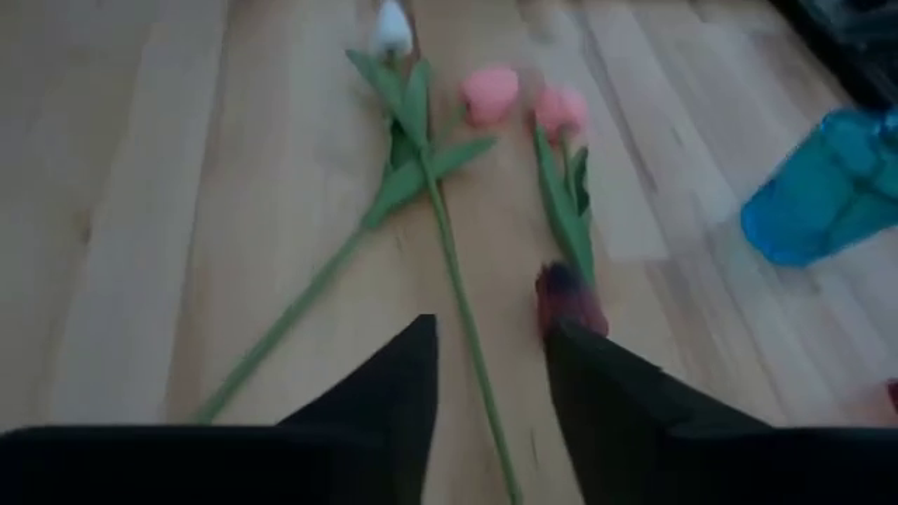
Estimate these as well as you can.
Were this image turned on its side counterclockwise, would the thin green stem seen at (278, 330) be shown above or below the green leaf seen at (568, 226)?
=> below
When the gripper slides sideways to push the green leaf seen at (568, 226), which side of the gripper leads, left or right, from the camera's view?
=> right
